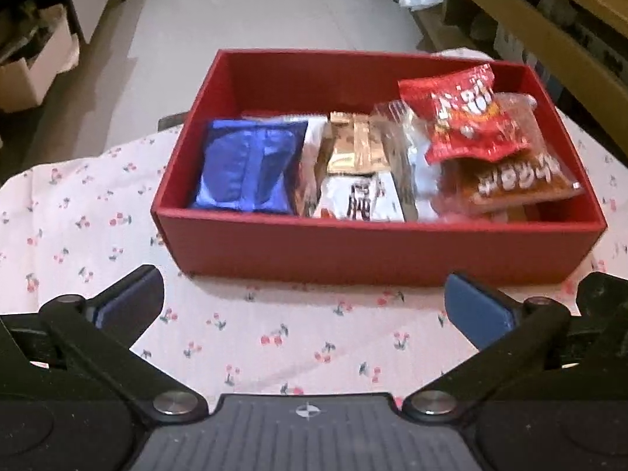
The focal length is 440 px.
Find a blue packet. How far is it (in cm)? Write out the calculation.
Position in the image: (251, 160)
Endpoints: (203, 161), (297, 168)
Apparent size = √((297 - 203)² + (168 - 161)²) = 94 px
Physical size ≈ 6.4 cm
Distance = focal length · physical size / apparent size = 440 · 6.4 / 94 = 30.0 cm
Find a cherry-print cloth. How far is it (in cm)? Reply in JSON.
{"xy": [72, 226], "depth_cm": 31.8}
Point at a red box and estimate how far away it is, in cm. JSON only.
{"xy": [225, 244], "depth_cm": 26.1}
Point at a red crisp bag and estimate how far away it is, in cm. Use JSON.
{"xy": [469, 125], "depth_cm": 27.7}
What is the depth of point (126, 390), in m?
0.061
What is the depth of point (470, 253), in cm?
25.1
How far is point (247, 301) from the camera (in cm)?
28.1
